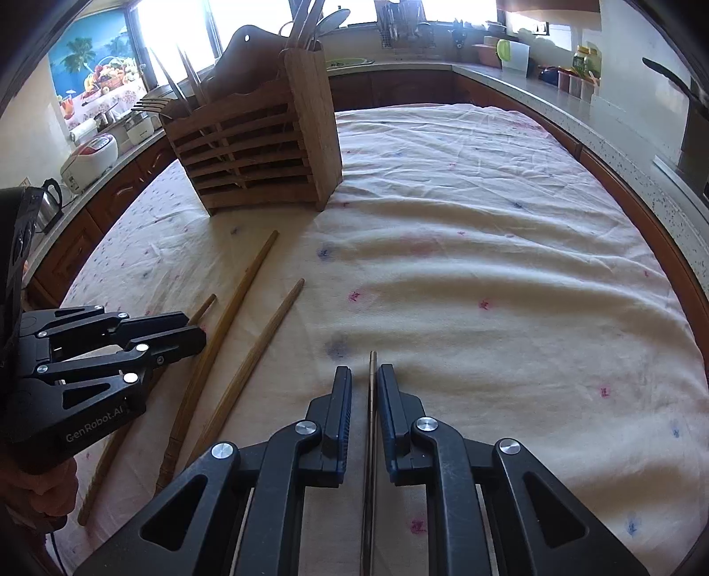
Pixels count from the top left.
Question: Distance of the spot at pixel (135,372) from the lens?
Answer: roughly 3.7 in

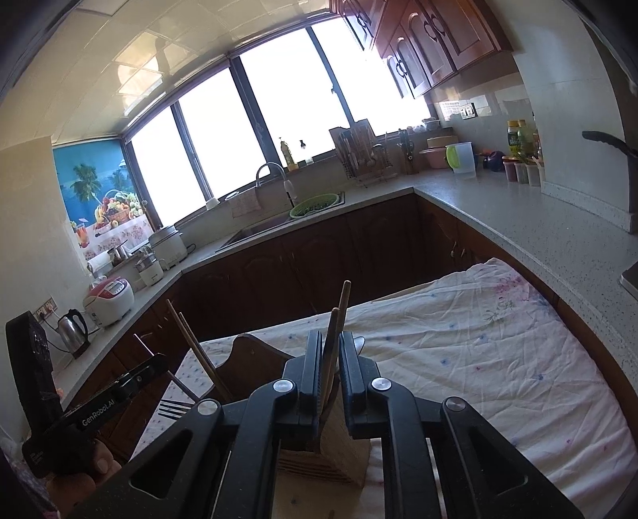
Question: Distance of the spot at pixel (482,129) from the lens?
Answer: roughly 39.3 in

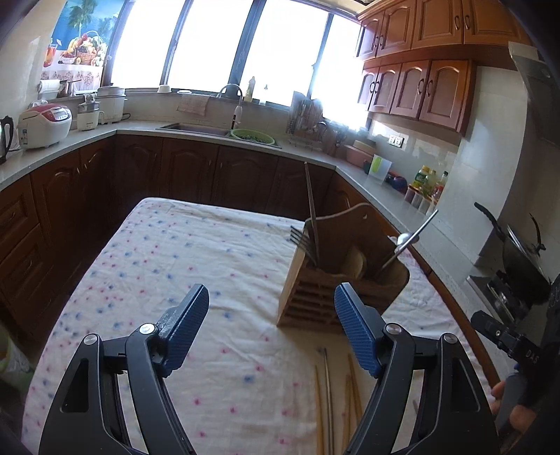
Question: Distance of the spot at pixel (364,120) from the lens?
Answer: roughly 70.2 in

